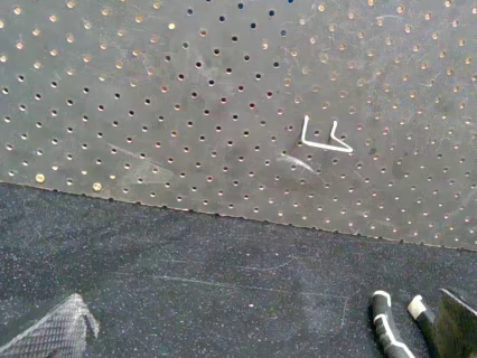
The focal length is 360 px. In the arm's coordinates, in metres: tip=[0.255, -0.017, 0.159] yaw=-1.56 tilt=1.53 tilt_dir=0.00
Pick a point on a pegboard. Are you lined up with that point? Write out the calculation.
Pegboard: at (125, 90)
Going straight down, the gripper lands: below the image
Gap right in the image ≈ -0.117 m
Gap up in the image ≈ 0.236 m
Image right, in the arm's axes = (cos(yaw), sin(yaw)) = (cos(-1.56), sin(-1.56)) = (0.011, -1.000)
Image up, in the arm's axes = (-sin(yaw), cos(yaw)) = (1.000, 0.011)
Move = gap right × image right + gap up × image up = -0.117 × (0.011, -1.000) + 0.236 × (1.000, 0.011) = (0.235, 0.120) m
New position = tip + move = (0.255, -0.017) + (0.235, 0.120) = (0.490, 0.103) m
Distance to move = √(0.235² + 0.120²) = 0.264 m
Lined up (within 0.02 m)? 0.264 ≥ 0.02, so no
